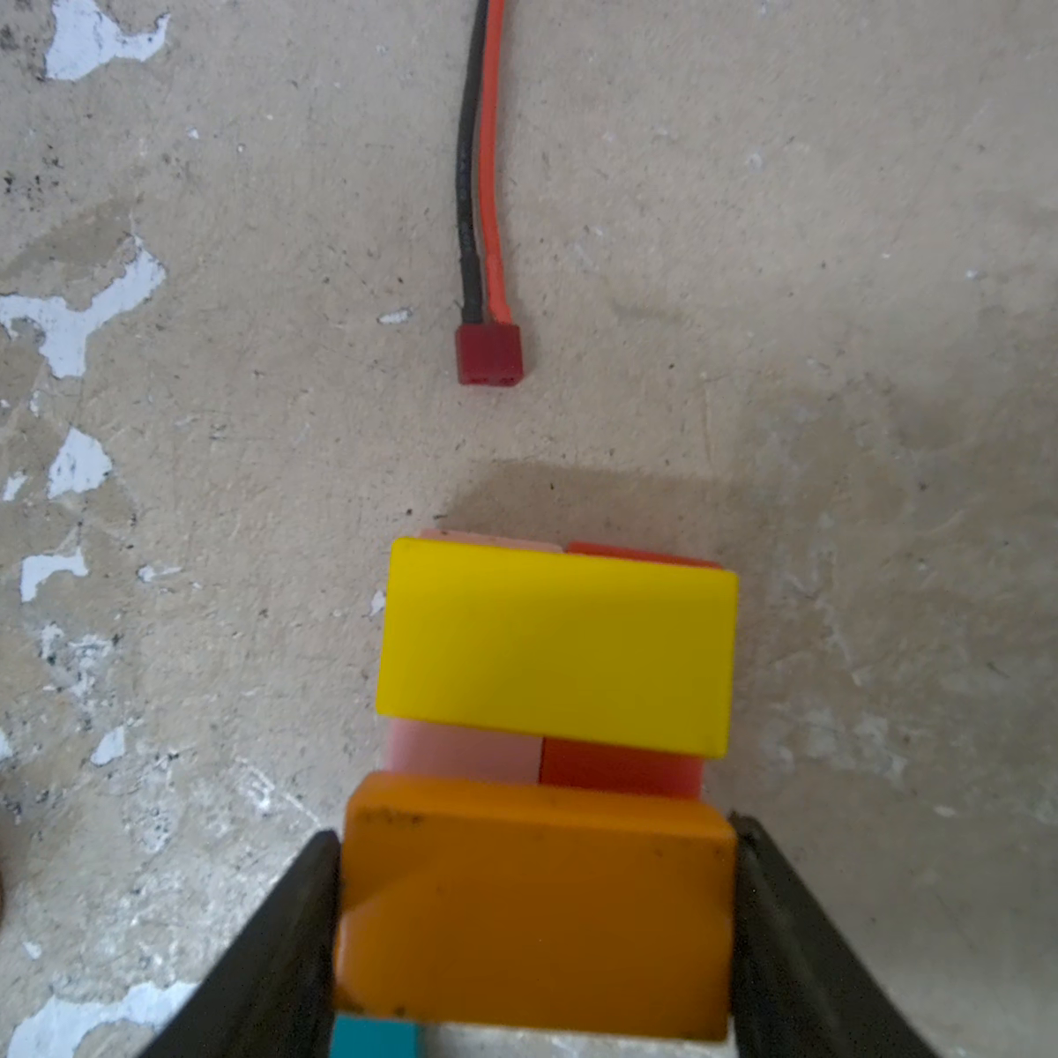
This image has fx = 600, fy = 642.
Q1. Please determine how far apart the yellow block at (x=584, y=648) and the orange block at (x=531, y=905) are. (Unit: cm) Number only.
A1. 3.5

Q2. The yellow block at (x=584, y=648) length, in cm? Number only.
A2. 5.7

